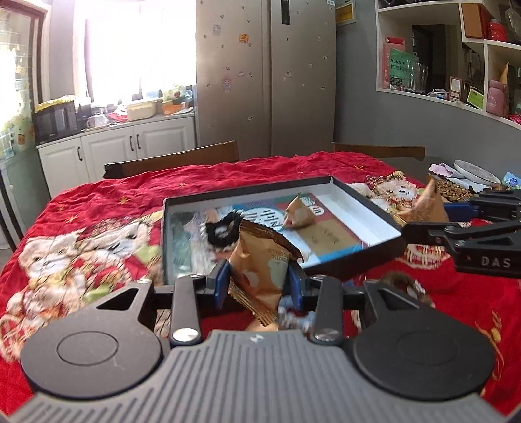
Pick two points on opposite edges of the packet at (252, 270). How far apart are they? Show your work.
Actual size: about 3.5 cm
Endpoints: (229, 260), (283, 284)
Size in the image = sqrt((283 - 229)^2 + (284 - 260)^2) = 59 px
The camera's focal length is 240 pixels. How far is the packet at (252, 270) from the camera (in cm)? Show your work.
Distance from the camera = focal length * actual size / size in the image = 240 * 3.5 / 59 = 14.2 cm
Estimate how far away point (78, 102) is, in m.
1.338
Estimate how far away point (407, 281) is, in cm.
23.9
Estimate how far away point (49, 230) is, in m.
0.345
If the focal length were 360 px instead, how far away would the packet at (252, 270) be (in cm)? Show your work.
Distance from the camera = focal length * actual size / size in the image = 360 * 3.5 / 59 = 21.4 cm
